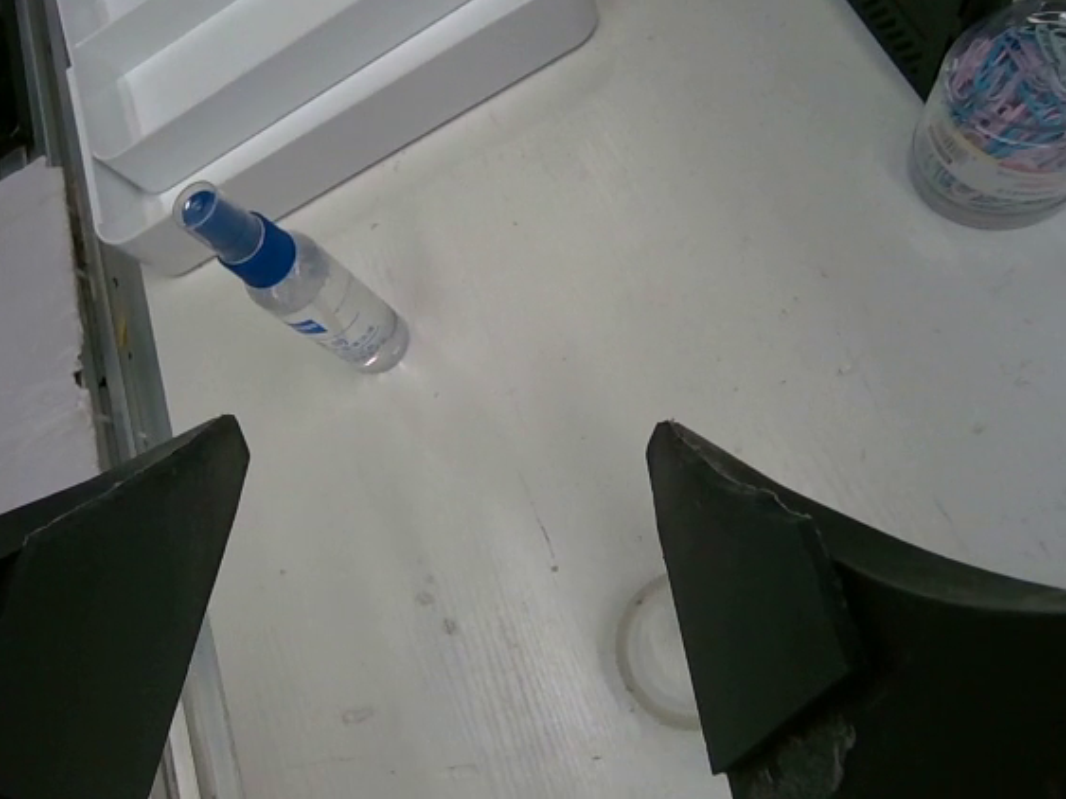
Q1. How wide does the hand have to open to take the small blue-capped spray bottle?
A. 3.0 cm B. 0.9 cm C. 1.6 cm
A1. A.

